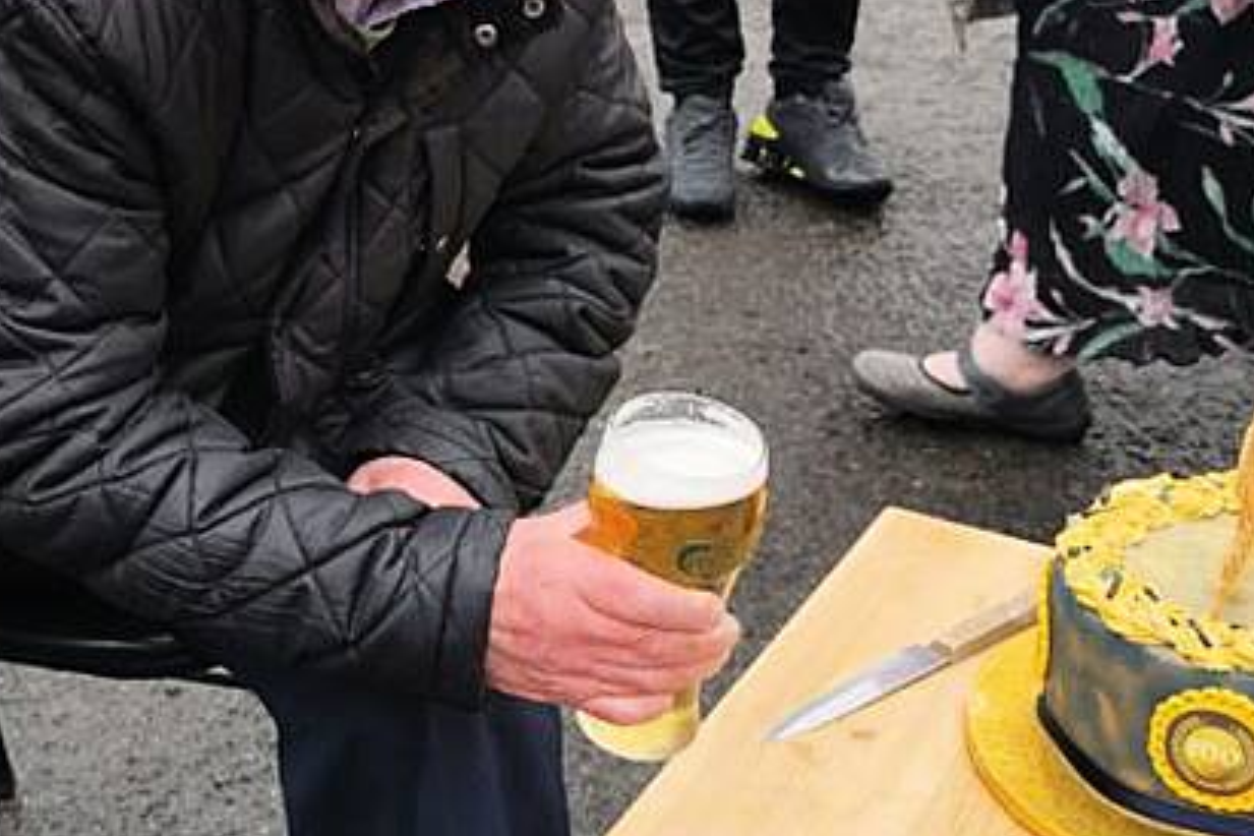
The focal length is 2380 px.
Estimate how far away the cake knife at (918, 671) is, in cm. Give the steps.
Edges: (770, 738), (1037, 605)
Real size parallel to the image plane ≈ 23.7 cm
Apparent size = √((1037 - 770)² + (738 - 605)²) = 298 px
Depth = focal length · real size / apparent size = 2380 · 23.7 / 298 = 189.3 cm
